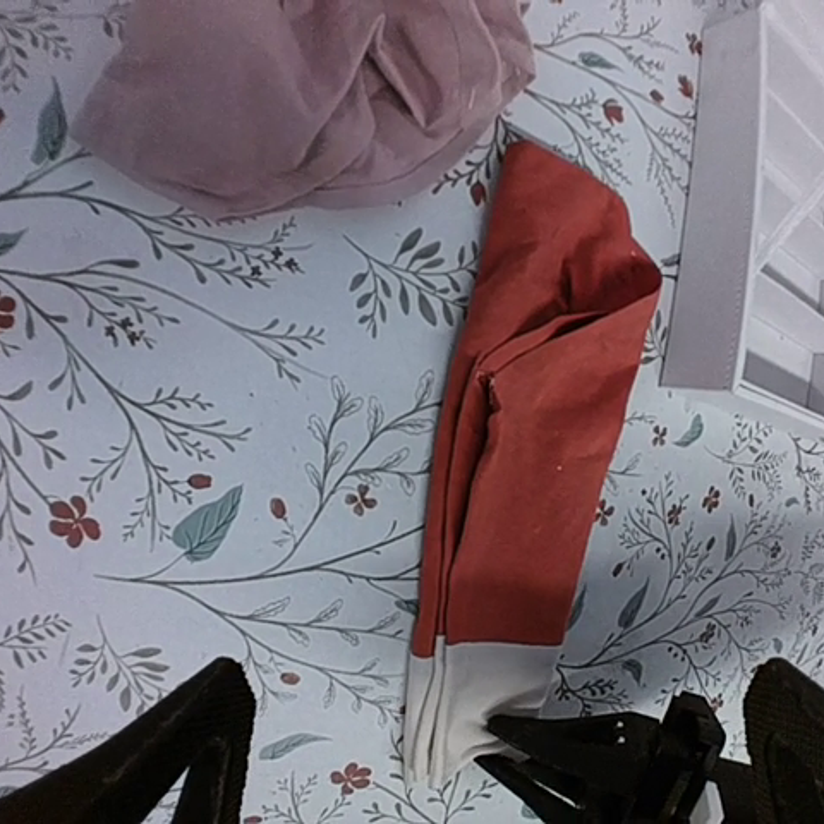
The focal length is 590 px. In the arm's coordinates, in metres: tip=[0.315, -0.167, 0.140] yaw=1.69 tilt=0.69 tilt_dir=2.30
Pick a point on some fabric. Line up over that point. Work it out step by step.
Fabric: at (241, 107)
Going straight down, the gripper lands at: (295, 522)
Gap right in the image ≈ -0.029 m
Gap up in the image ≈ 0.137 m
Image right, in the arm's axes = (cos(yaw), sin(yaw)) = (cos(1.69), sin(1.69)) = (-0.119, 0.993)
Image up, in the arm's axes = (-sin(yaw), cos(yaw)) = (-0.993, -0.119)
Move = gap right · image right + gap up · image up = -0.029 · (-0.119, 0.993) + 0.137 · (-0.993, -0.119) = (-0.133, -0.045) m
New position = tip + move = (0.315, -0.167) + (-0.133, -0.045) = (0.182, -0.212) m
Length of the move = √((-0.133)² + (-0.045)²) = 0.140 m
Lined up already (within 0.02 m)? 0.140 ≥ 0.02, so no
